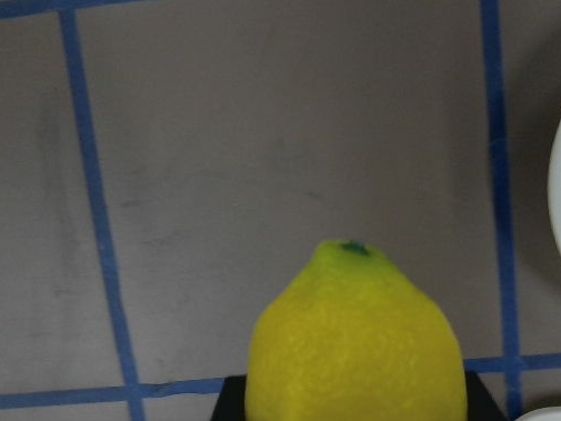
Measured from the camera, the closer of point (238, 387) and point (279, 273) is point (238, 387).
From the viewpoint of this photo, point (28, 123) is 12.3 inches away.
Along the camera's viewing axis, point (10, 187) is 12.6 inches out.
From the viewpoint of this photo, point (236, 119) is 11.9 inches away.
